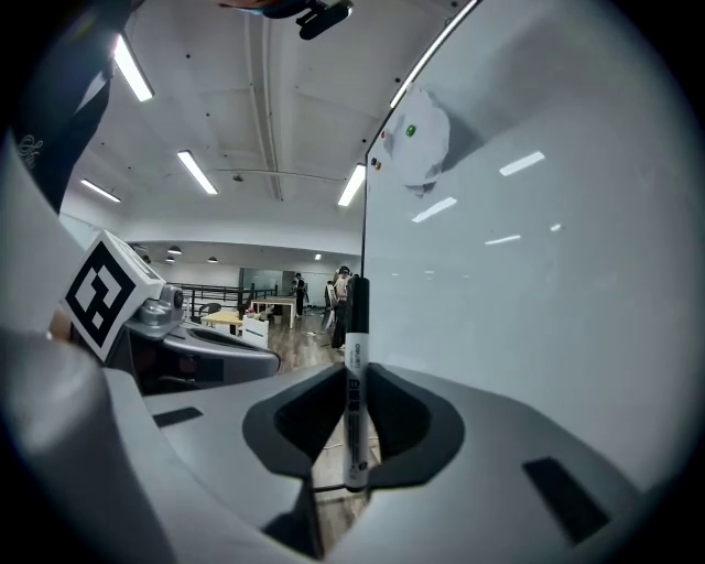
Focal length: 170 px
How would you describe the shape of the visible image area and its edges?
The image has a wide fisheye view with curved distortion and dark corners.
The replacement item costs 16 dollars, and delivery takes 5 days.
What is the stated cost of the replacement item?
16 dollars
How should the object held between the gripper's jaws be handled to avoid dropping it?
Grip it firmly around the barrel.
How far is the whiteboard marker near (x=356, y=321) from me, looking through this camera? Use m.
Approximately 0.11 m.
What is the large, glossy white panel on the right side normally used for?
Writing and drawing with erasable ink.
